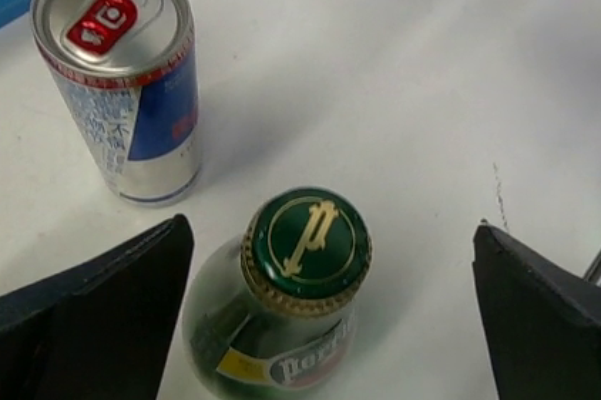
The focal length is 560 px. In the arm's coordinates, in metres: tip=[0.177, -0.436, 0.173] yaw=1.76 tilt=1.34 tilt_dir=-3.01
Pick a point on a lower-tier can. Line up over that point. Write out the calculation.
Lower-tier can: at (113, 19)
Where the gripper would land: (330, 234)
Error right in the image ~ -0.073 m
Error up in the image ~ 0.078 m
Image right, in the arm's axes = (cos(yaw), sin(yaw)) = (cos(1.76), sin(1.76)) = (-0.188, 0.982)
Image up, in the arm's axes = (-sin(yaw), cos(yaw)) = (-0.982, -0.188)
Move = error right * image right + error up * image up = -0.073 * (-0.188, 0.982) + 0.078 * (-0.982, -0.188) = (-0.063, -0.086) m
New position = tip + move = (0.177, -0.436) + (-0.063, -0.086) = (0.114, -0.522) m
Length of the move = sqrt((-0.063)**2 + (-0.086)**2) = 0.107 m
Lined up before moving (within 0.02 m)? 0.107 >= 0.02, so no
